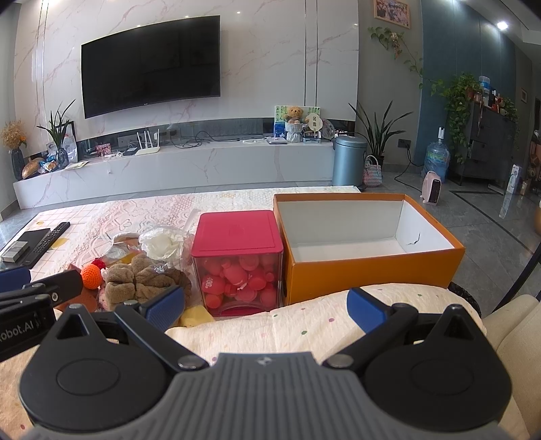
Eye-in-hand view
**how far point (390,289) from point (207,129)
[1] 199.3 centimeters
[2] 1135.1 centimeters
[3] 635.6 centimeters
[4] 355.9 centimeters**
1

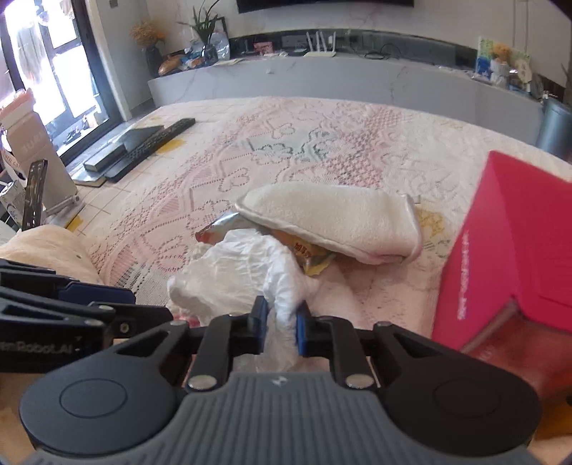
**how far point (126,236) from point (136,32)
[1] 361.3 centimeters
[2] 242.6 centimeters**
2

